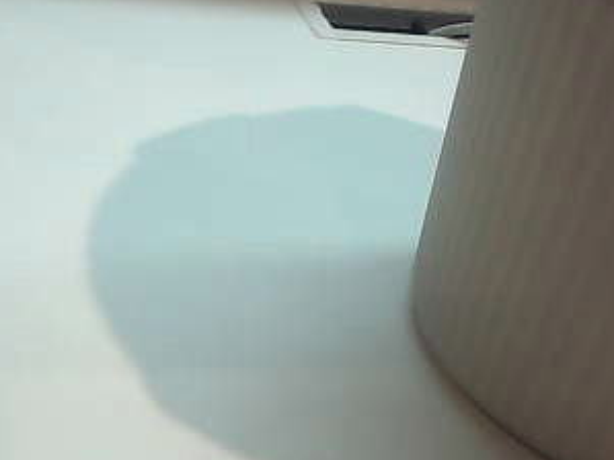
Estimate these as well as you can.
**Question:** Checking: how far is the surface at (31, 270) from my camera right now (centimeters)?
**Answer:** 34.6cm

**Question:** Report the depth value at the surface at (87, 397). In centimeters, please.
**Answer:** 29.3cm

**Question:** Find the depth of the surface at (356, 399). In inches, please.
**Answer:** 12.6in

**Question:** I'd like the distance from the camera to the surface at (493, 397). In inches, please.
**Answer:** 12.3in

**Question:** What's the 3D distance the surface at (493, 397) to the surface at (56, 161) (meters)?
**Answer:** 0.223m

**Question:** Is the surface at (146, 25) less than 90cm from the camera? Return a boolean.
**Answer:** true

